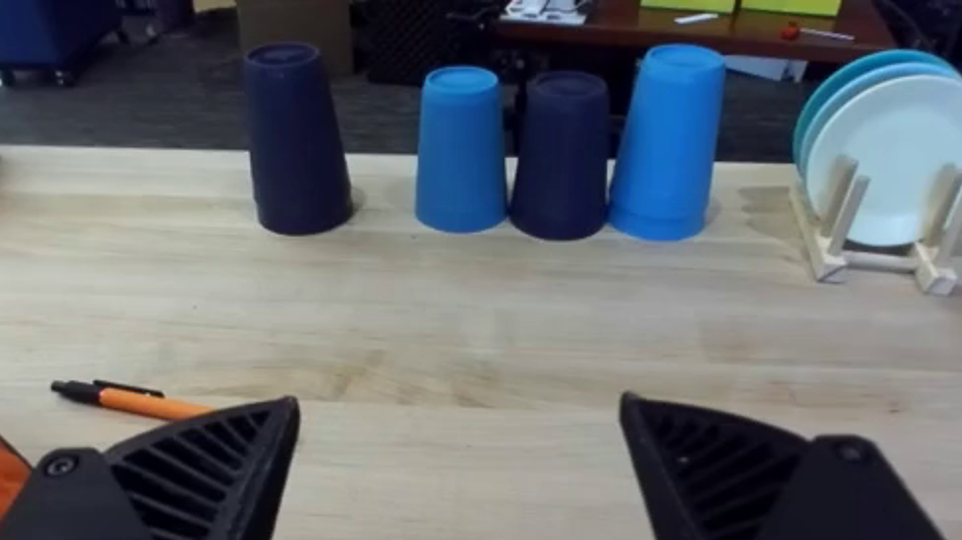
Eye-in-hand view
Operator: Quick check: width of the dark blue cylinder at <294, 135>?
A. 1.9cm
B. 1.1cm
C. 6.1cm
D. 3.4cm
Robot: C.
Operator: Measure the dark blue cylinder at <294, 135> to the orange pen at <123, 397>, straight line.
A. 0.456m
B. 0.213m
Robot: B.
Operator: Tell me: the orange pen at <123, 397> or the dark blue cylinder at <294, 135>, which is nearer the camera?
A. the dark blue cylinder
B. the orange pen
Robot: B.
